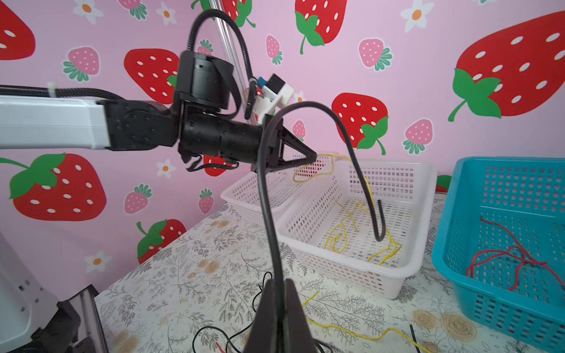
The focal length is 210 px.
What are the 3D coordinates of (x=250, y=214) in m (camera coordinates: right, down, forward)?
(-0.095, 0.105, 0.627)

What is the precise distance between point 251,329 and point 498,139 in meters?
0.651

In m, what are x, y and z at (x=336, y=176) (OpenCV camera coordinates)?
(0.162, -0.001, 0.636)

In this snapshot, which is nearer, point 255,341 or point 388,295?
point 255,341

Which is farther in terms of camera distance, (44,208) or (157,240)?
(157,240)

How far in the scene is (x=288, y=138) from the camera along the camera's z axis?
1.085ft

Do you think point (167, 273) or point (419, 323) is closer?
point (419, 323)

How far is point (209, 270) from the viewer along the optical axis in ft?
1.768

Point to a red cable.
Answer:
(517, 278)

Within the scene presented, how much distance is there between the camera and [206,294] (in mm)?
478

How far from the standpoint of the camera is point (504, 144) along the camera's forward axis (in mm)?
472

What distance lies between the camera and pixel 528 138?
445 mm

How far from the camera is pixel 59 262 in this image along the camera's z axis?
55.9 cm

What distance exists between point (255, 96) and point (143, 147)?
0.166 meters

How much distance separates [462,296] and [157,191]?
0.799 m

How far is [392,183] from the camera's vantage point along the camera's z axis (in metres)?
0.567

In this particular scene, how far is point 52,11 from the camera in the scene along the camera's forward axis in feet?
1.662

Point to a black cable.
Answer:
(264, 200)

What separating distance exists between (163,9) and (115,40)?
0.191 m

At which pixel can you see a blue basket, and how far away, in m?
[446,249], 0.303 m
